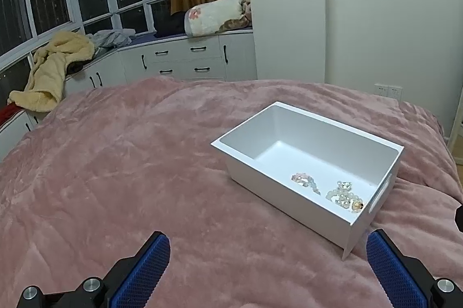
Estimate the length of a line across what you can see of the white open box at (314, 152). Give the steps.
Physical span: about 19.1 cm
Endpoints: (274, 207), (337, 121)
Span in the image = sqrt((337 - 274)^2 + (207 - 121)^2) = 107 px
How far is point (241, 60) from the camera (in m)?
1.638
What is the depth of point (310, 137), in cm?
50.4
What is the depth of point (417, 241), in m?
0.322
